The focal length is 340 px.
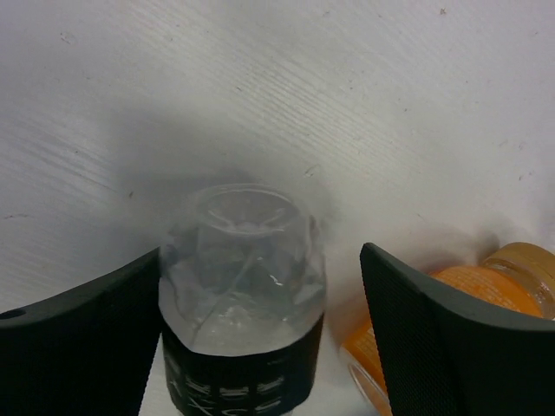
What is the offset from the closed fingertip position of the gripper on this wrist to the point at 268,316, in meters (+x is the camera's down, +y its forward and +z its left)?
(0.012, -0.033, -0.003)

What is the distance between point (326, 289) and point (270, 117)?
9.2cm

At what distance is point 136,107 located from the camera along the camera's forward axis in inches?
5.19

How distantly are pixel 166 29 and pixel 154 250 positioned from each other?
85mm

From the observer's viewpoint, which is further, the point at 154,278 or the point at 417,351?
the point at 154,278

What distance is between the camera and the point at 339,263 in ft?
0.576

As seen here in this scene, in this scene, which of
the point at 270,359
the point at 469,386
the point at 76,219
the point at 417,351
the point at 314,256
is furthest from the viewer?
the point at 314,256

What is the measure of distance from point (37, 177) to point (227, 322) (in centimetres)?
9.4

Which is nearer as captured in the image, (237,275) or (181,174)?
(237,275)

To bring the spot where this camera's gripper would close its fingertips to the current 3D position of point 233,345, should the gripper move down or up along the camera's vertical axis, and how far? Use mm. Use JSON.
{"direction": "down", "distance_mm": 20}

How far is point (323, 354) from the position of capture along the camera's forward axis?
0.627ft

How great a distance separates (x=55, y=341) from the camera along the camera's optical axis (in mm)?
71

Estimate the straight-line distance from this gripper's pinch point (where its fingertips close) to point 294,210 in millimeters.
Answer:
29

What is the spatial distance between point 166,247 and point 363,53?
0.391 feet

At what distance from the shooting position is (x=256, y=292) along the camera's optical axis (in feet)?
0.384

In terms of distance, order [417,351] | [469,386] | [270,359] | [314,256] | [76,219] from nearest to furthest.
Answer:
1. [469,386]
2. [417,351]
3. [270,359]
4. [76,219]
5. [314,256]

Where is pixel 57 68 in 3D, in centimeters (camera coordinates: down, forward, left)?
(-5.2, 12.2, 8.2)

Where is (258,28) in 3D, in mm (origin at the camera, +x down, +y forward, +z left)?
(-73, 134, 10)

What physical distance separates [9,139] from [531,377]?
0.549ft

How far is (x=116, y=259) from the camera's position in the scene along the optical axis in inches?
5.82

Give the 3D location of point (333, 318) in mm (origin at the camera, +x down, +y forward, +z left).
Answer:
(59, 185, -28)

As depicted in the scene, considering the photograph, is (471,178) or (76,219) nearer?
(76,219)

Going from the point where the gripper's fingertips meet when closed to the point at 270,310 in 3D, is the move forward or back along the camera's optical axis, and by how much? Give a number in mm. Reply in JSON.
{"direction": "back", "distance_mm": 32}

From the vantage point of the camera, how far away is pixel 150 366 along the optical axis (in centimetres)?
12.0

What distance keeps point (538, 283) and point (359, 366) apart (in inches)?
3.87

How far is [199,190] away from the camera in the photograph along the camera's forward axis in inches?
5.80

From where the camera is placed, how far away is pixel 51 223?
137mm
